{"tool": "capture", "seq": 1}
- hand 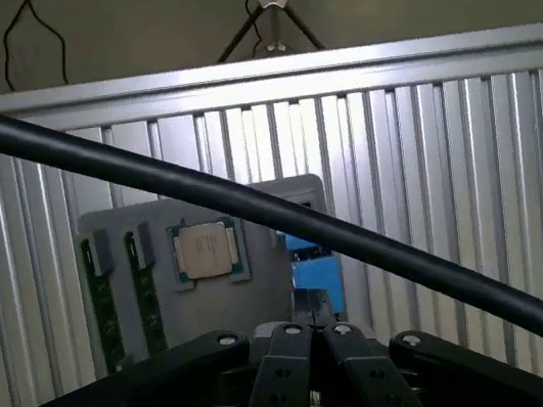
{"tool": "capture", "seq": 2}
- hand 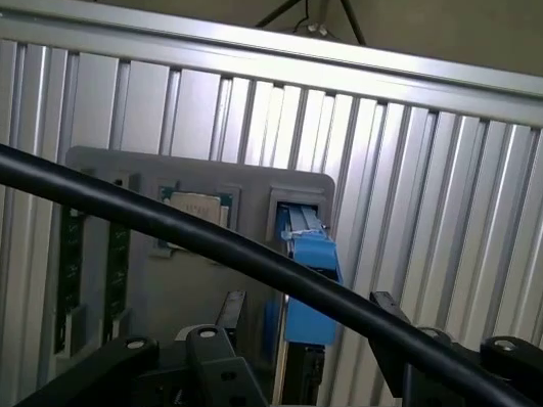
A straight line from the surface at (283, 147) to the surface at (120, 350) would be 232 mm long.
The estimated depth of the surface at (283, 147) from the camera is 310 mm.
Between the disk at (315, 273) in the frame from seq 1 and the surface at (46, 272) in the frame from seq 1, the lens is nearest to the disk at (315, 273) in the frame from seq 1.
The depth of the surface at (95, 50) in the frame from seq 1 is 1191 mm.
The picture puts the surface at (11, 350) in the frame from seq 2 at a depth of 337 mm.
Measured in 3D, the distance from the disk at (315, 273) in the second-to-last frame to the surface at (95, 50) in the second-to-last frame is 1248 mm.
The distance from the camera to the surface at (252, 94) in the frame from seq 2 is 307 mm.
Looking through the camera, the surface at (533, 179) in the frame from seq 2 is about 311 mm away.
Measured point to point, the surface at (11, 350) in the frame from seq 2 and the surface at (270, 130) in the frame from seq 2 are 282 mm apart.
